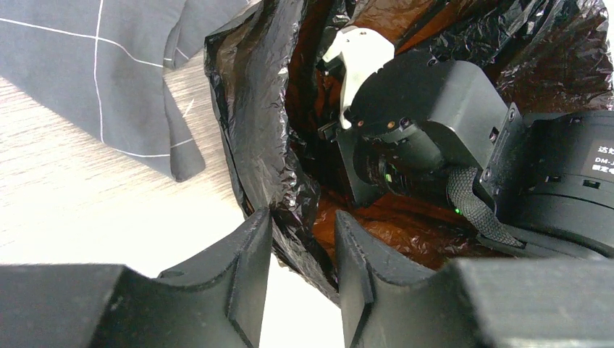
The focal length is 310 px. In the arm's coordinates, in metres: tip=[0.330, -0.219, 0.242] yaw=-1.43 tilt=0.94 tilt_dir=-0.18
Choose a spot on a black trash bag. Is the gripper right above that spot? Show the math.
Black trash bag: at (536, 43)
Where the gripper would land: (301, 213)
Offset right in the picture ≈ 0.173 m
Offset up in the picture ≈ 0.109 m
Picture right, in the arm's axes = (cos(yaw), sin(yaw)) = (cos(-1.43), sin(-1.43)) = (0.140, -0.990)
Picture up, in the arm's axes = (-sin(yaw), cos(yaw)) = (0.990, 0.140)
Move = offset right × picture right + offset up × picture up = 0.173 × (0.140, -0.990) + 0.109 × (0.990, 0.140) = (0.132, -0.156) m
Target = tip + move = (0.330, -0.219) + (0.132, -0.156) = (0.462, -0.375) m
Length of the move = √(0.132² + (-0.156)²) = 0.204 m
Lined up (within 0.02 m)? 0.204 ≥ 0.02, so no
